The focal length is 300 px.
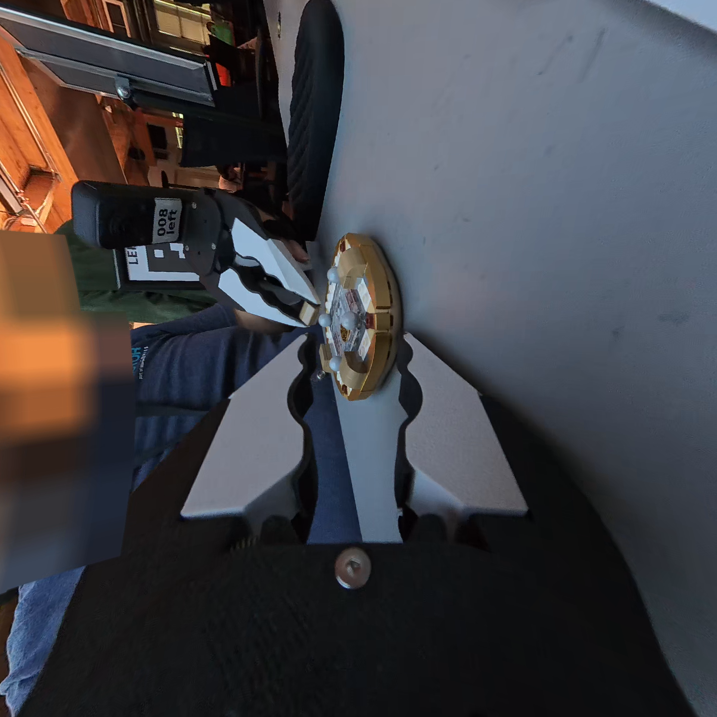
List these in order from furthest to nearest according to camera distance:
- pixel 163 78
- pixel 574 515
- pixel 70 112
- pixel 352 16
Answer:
pixel 70 112
pixel 163 78
pixel 352 16
pixel 574 515

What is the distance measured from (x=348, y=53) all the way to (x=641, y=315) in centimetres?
26.0

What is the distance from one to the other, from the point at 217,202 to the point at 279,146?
1211mm

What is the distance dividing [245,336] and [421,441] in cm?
39.7

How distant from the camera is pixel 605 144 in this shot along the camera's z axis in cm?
6.7

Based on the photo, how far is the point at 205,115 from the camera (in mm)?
615

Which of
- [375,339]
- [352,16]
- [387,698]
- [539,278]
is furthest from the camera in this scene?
[352,16]

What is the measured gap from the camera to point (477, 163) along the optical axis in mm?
103

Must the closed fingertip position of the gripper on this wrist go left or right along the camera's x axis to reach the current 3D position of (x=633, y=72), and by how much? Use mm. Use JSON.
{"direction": "right", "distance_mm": 58}

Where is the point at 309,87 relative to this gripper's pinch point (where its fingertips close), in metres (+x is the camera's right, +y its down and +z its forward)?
(-0.038, -0.204, 0.088)

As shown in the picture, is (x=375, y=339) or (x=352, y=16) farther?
(x=352, y=16)

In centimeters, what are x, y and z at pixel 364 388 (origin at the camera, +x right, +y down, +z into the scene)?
(0.3, 1.7, 16.8)

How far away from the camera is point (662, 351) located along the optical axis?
0.196 ft

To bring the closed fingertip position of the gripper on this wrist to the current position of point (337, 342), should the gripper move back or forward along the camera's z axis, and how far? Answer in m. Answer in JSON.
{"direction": "forward", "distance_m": 0.052}

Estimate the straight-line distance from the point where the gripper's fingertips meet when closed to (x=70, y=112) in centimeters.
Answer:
619.3

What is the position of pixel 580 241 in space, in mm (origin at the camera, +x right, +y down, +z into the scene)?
(54, -29, 73)

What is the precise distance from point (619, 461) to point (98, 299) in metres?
1.116

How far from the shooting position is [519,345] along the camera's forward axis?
91 millimetres

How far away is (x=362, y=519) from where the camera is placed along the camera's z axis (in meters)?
0.238

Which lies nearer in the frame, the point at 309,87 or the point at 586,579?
the point at 586,579

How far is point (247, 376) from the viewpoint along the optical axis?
0.362 meters

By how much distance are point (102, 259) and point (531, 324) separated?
1151 mm

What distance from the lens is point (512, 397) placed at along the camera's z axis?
3.73 inches

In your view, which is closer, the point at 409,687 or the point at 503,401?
the point at 409,687

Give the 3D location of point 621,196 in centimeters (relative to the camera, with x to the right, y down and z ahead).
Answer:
(5.7, -3.5, 6.5)

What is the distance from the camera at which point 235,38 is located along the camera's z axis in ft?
13.675

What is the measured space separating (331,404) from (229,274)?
0.156 metres
